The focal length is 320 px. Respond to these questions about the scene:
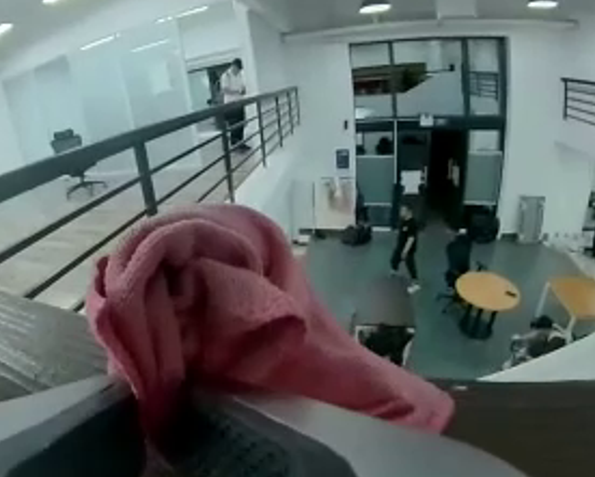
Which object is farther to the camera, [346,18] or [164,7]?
[346,18]

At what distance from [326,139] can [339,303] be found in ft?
12.201

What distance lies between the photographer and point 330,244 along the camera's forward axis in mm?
8237

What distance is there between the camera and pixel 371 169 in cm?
820.1

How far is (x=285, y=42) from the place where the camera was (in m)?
6.598

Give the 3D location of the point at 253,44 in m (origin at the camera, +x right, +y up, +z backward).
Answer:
(-0.453, 2.697, -4.163)

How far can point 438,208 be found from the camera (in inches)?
343.51

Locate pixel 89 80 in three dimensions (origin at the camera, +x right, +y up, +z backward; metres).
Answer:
(-3.363, 2.774, -4.387)

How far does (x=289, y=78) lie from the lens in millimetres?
7113

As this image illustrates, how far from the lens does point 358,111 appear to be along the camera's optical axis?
300.66 inches

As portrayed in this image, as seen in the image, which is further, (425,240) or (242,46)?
(425,240)

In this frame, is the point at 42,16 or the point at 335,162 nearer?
the point at 42,16

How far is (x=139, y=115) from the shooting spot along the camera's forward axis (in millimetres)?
4617

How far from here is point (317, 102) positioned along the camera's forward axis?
24.125ft

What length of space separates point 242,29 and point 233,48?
9.350 feet

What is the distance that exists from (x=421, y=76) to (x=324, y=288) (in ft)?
16.741

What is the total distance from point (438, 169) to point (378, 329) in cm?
551.3

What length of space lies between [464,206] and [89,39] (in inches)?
350.13

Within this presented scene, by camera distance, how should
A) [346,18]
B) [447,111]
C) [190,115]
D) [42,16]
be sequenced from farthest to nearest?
[447,111]
[346,18]
[42,16]
[190,115]

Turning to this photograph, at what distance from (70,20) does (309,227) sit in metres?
7.061

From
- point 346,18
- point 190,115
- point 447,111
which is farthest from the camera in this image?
point 447,111

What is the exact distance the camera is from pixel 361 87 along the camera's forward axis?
7416 mm

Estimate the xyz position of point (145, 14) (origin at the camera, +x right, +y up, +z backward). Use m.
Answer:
(-2.047, 3.484, -3.946)
